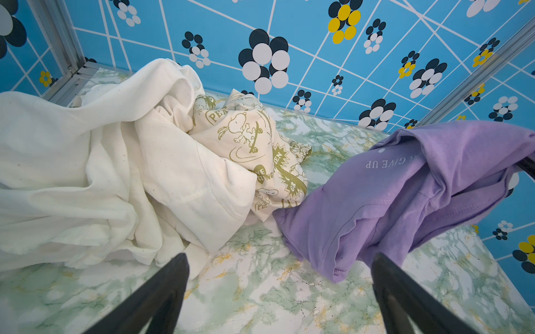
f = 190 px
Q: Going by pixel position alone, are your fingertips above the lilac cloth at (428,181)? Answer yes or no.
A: No.
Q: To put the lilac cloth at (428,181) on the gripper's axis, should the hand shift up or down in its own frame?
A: Down.
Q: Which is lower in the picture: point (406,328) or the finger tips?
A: Point (406,328).
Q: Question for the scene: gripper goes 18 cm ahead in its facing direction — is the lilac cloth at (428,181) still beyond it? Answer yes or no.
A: No.
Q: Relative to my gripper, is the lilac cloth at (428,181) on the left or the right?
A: Right.
